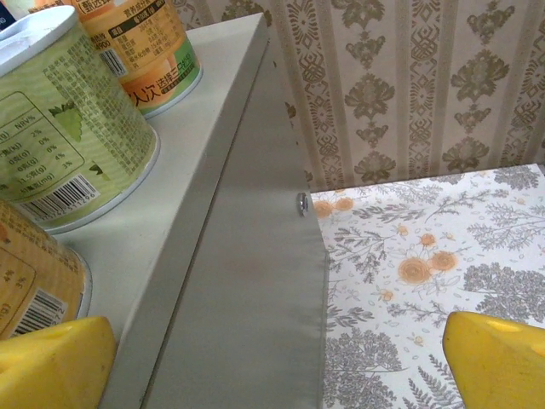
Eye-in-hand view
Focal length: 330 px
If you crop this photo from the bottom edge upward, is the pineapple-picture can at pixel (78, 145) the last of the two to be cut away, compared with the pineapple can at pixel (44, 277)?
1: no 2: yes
2

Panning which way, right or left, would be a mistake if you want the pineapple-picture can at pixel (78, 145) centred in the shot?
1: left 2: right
2

